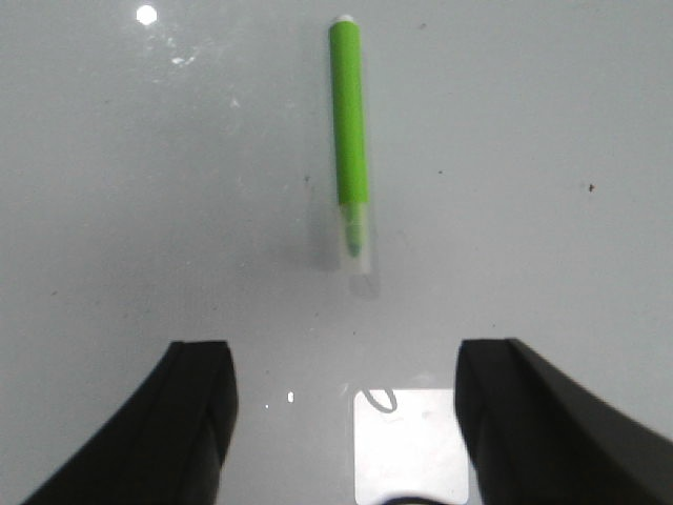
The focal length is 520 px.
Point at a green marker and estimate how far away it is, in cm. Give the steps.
Pixel: (344, 32)
Edges: (334, 144), (364, 143)
Size in pixels = √((364 - 334)² + (144 - 143)²) = 30 px
Actual size ≈ 1.6 cm
Depth = focal length × actual size / size in pixels = 520 × 1.6 / 30 = 27.7 cm
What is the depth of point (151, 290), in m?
0.268
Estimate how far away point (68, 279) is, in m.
0.267
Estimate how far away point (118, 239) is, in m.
0.270
